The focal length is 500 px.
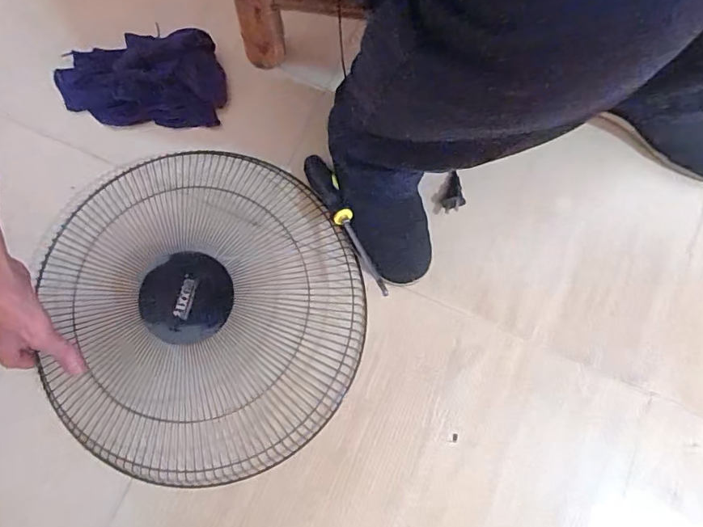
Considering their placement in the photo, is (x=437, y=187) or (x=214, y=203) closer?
(x=214, y=203)

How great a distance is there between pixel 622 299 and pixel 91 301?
626mm

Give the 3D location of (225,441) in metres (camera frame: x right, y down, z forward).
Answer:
(-0.135, 0.190, 0.519)

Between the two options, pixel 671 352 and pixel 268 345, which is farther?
pixel 671 352

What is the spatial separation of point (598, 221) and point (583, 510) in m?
0.337

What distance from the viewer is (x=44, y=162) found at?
64.0cm

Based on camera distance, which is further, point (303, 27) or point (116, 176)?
point (303, 27)

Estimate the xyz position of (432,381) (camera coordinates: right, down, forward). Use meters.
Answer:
(0.095, 0.140, 0.609)

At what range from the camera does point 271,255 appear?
0.573 metres

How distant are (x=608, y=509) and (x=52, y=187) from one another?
792 mm

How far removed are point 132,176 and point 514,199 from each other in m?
0.480

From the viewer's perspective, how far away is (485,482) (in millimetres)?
586

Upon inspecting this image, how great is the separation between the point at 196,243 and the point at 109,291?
111 millimetres

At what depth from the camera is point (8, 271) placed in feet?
1.368

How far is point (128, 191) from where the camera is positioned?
581 millimetres

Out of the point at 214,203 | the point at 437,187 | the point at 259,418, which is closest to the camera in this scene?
the point at 259,418

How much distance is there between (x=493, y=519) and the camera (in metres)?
0.579

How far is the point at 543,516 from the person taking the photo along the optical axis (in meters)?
0.584

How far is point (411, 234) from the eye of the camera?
0.598m

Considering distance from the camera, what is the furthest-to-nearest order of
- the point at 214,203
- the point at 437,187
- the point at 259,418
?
the point at 437,187, the point at 214,203, the point at 259,418

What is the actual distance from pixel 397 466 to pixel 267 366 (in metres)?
0.188

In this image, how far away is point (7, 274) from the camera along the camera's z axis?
1.361ft

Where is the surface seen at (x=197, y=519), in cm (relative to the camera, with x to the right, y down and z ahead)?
(-17.8, 29.6, 56.1)
